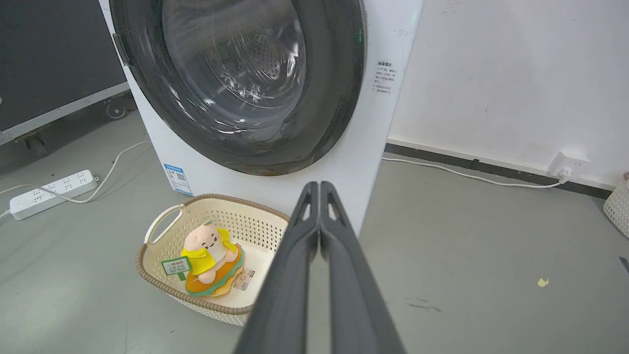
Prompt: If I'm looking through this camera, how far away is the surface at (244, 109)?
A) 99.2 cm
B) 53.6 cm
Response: B

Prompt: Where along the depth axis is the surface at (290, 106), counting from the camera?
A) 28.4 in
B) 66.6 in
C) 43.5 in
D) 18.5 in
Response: D

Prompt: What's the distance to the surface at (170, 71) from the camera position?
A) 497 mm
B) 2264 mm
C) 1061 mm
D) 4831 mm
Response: A

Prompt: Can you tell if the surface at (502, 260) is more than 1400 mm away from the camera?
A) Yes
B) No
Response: B

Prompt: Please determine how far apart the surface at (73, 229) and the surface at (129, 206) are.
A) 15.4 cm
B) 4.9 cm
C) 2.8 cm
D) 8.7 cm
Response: A

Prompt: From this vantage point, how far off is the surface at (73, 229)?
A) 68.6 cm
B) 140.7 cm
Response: A

